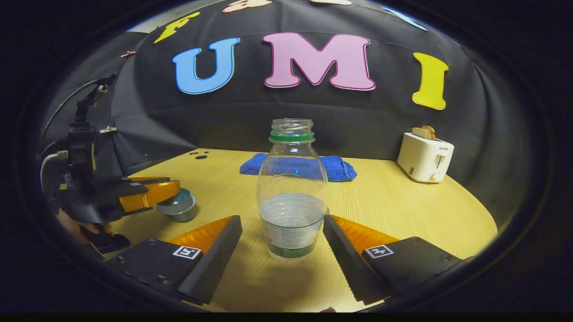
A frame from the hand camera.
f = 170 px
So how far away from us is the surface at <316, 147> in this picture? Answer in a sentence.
The picture puts the surface at <316, 147> at a depth of 65.3 centimetres.
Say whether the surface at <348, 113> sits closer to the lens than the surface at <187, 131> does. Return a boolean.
True
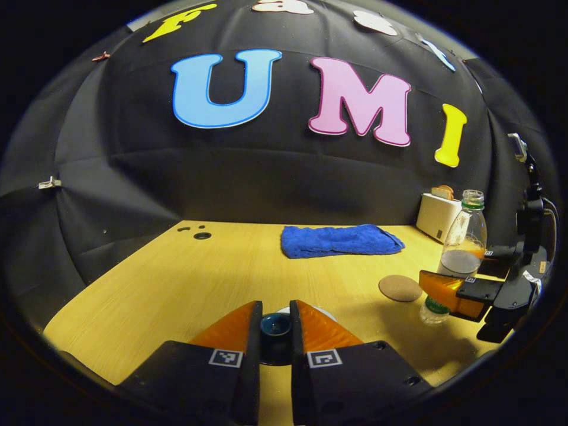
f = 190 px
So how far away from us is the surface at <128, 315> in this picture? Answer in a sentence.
The picture puts the surface at <128, 315> at a depth of 17.1 centimetres.
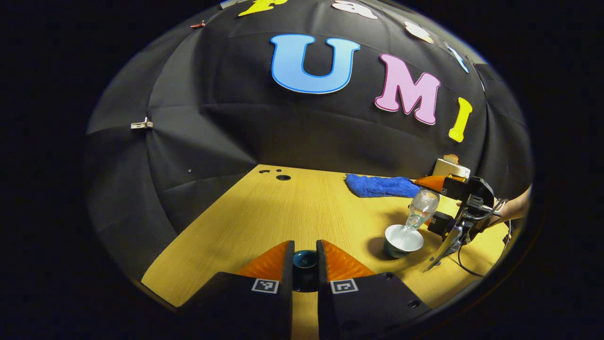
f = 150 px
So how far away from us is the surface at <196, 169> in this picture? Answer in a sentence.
The picture puts the surface at <196, 169> at a depth of 53.7 centimetres.
